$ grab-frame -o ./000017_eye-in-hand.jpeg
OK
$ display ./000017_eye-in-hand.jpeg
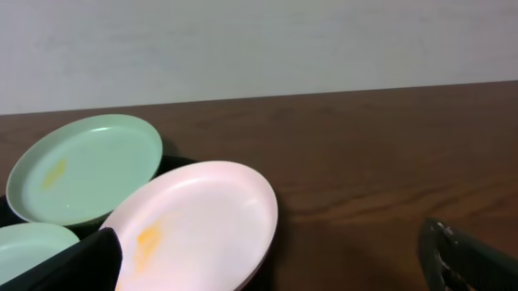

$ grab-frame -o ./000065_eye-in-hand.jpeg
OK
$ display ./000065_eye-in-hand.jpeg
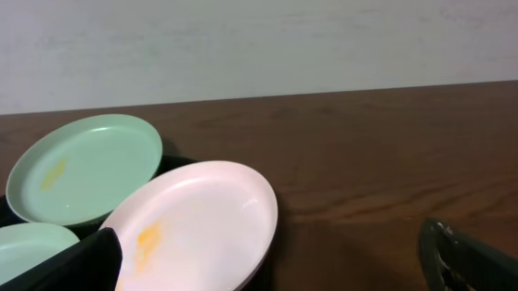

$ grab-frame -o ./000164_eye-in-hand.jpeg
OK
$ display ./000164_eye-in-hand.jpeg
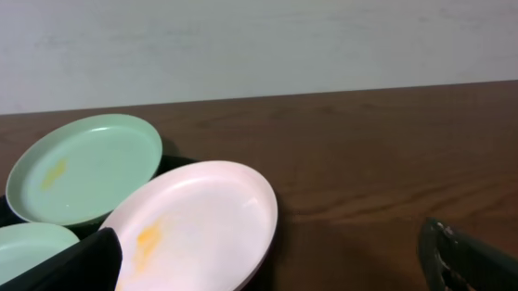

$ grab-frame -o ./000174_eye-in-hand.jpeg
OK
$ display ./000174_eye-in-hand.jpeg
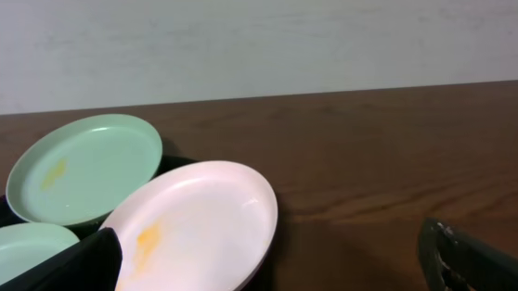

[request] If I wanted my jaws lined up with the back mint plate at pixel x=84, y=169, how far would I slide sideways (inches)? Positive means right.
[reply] -9.2
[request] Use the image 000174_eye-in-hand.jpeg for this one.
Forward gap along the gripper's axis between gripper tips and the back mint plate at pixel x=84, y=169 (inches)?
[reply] 10.6
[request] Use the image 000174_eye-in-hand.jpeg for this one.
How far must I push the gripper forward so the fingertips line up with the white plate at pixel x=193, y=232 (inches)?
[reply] 6.5
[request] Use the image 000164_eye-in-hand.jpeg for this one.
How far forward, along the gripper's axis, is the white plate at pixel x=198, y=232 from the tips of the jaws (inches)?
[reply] 6.5
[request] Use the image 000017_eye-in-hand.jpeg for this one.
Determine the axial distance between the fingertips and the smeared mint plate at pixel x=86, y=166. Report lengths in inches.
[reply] 10.7
